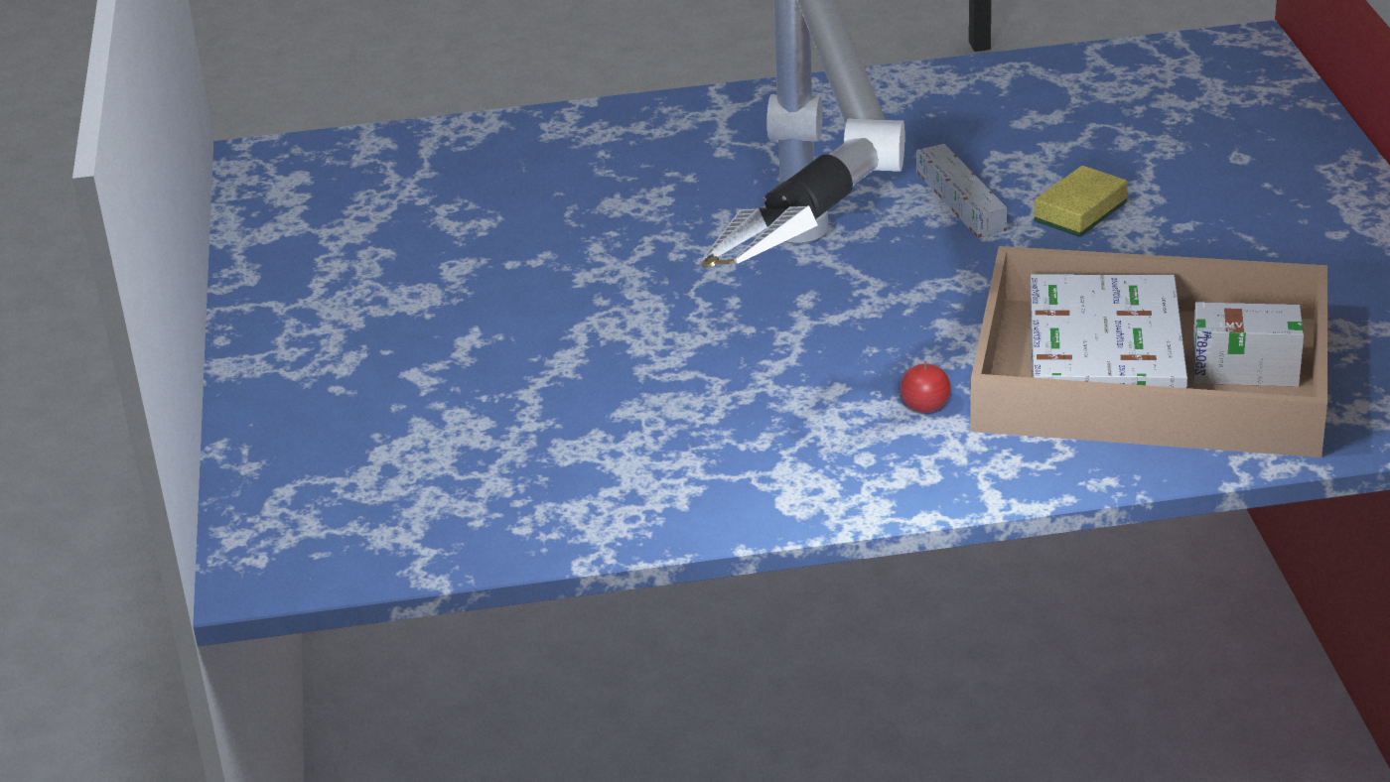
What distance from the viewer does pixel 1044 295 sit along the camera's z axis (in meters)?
3.03

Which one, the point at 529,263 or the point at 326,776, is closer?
the point at 529,263

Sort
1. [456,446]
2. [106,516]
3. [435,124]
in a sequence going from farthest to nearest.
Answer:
[106,516] > [435,124] > [456,446]

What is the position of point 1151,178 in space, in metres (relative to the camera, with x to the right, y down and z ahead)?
(0.621, -0.290, 3.380)

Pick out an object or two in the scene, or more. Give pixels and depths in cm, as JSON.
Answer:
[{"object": "sponge", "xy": [1080, 200], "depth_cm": 327.1}]

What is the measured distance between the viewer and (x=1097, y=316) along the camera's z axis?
2982 mm

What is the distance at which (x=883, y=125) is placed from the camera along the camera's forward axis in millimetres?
2862

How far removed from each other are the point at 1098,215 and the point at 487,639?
1.32m

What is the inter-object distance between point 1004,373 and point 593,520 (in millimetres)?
552

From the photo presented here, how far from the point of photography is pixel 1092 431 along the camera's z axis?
2.87m

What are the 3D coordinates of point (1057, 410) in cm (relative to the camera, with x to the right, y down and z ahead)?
(41.9, 2.2, 286.7)

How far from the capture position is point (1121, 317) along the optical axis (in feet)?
9.77

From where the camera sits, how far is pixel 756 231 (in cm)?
281.1

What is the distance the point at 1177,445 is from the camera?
2859mm

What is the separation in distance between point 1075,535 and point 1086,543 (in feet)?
0.09

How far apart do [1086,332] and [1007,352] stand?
0.398ft

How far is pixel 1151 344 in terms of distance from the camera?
2.92m

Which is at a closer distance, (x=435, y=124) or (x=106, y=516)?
(x=435, y=124)
